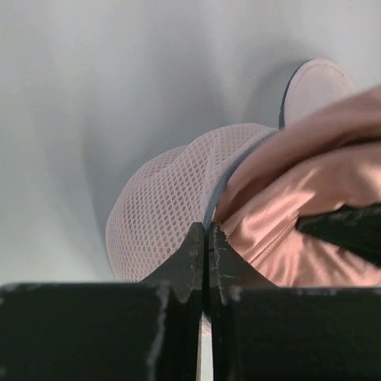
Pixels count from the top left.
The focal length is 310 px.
(1) The distance from the gripper fingertips to the bra located at (327, 179) is what, in centimetres? Round it.
Solution: 6 centimeters
(2) fingers to the laundry bag located at (156, 211) how far
Use centimetres. Round it.
Solution: 4 centimeters
